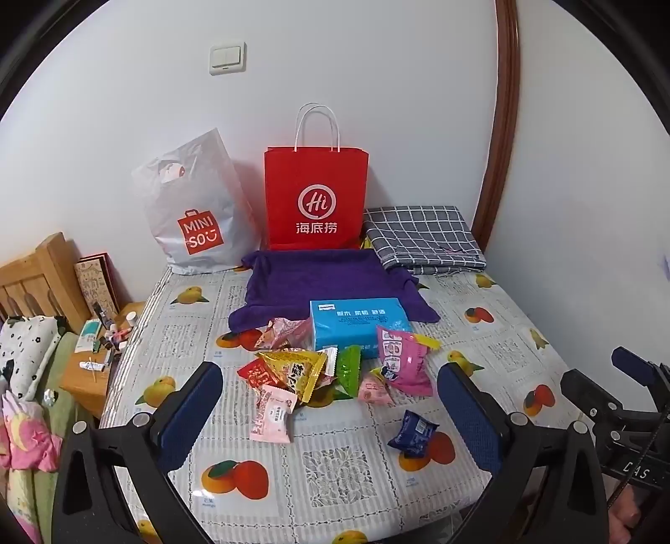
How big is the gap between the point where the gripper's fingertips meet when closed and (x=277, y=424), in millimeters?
215

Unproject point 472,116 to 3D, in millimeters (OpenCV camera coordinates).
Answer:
(433, -532, 561)

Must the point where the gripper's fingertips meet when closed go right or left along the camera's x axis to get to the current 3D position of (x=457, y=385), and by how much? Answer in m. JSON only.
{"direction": "right", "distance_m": 0.050}

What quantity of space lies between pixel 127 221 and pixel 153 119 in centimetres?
31.0

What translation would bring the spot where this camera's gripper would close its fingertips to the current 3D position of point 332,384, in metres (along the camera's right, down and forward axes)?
(0.003, 0.104, 0.232)

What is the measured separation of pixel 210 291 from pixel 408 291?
429 millimetres

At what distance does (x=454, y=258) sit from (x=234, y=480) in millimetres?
665

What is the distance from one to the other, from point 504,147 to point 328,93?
567 mm

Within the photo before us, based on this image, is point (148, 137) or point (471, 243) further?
point (471, 243)

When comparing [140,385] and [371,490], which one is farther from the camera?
[140,385]

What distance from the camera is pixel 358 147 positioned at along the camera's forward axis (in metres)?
0.600

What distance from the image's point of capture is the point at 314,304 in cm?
42.3

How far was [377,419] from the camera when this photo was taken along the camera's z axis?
0.317 metres

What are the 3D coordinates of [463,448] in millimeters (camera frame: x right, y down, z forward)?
(186, 221, 275)

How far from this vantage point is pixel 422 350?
34.1cm

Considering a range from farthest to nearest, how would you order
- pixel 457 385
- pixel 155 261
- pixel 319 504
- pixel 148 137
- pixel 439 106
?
pixel 155 261 > pixel 439 106 > pixel 148 137 > pixel 319 504 > pixel 457 385

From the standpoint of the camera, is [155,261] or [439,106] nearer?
[439,106]

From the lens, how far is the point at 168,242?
508 mm

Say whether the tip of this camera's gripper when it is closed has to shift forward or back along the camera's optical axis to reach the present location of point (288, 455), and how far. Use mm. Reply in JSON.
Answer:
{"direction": "forward", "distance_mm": 141}

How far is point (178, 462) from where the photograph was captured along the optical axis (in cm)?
6.0

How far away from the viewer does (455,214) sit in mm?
729

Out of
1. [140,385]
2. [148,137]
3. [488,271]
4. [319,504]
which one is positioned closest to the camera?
[319,504]

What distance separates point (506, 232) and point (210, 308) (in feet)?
2.891

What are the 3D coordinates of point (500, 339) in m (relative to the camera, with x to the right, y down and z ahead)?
(0.356, 0.103, 0.448)

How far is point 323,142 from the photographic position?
57.6cm

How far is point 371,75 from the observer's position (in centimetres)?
47.4

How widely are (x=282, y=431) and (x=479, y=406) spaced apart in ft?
0.897
